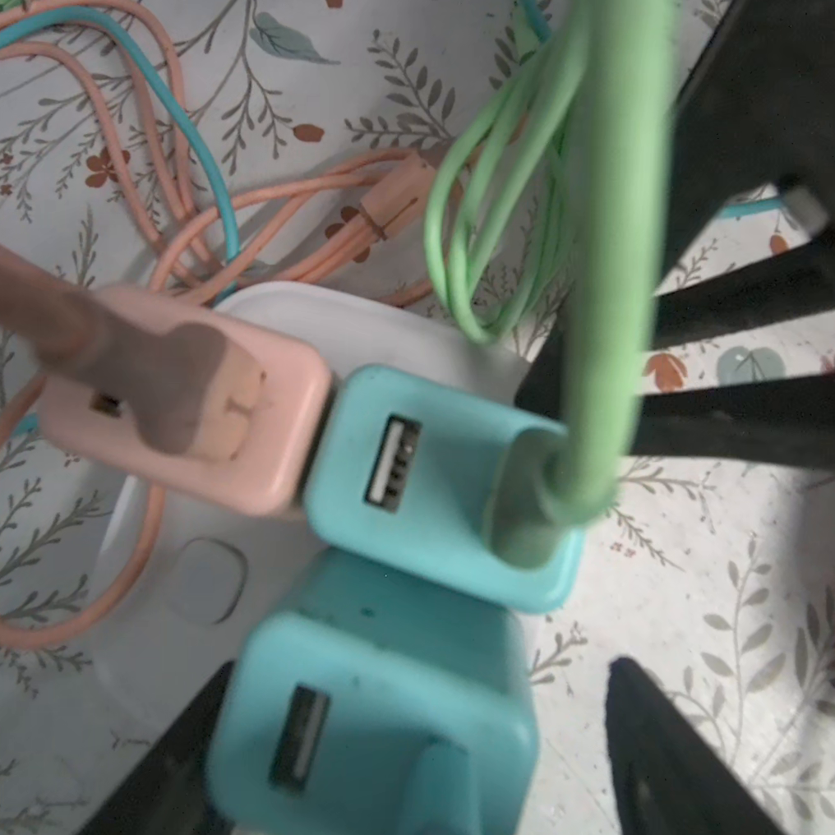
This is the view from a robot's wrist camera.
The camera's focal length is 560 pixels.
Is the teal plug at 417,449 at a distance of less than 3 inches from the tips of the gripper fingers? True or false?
True
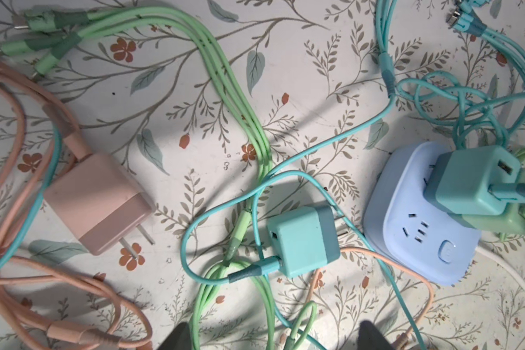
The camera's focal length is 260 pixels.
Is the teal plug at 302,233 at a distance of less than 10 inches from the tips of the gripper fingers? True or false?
True
